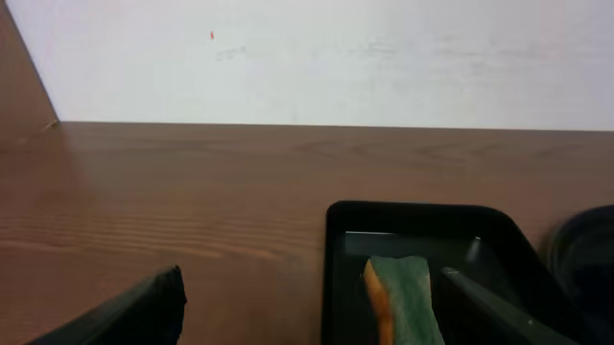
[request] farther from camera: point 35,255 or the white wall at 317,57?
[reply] the white wall at 317,57
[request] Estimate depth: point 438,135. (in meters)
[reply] approximately 0.568 meters
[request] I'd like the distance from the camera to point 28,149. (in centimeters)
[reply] approximately 52.9 centimeters
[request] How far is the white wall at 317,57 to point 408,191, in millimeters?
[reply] approximately 276 millimeters
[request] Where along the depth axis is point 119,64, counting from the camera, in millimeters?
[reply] approximately 561 millimeters
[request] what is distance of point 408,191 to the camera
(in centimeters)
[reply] approximately 42.2 centimeters
